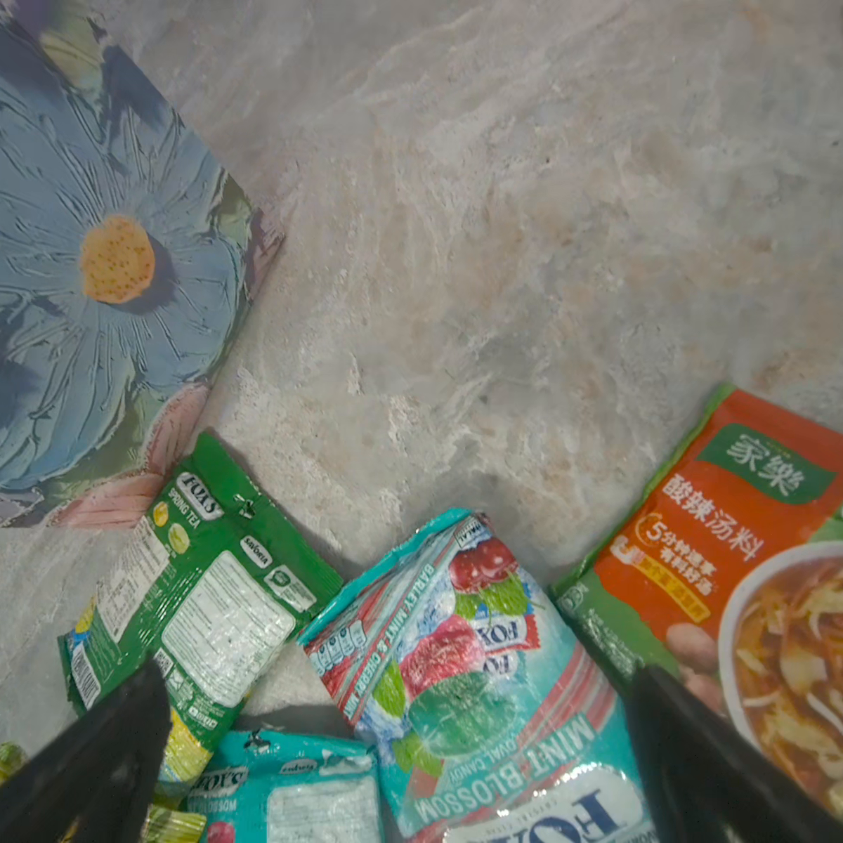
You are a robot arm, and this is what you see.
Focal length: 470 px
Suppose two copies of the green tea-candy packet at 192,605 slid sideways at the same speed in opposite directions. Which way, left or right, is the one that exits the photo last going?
right
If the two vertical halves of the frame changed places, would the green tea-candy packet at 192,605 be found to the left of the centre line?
no
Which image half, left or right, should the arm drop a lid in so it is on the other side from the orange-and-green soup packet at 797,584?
left
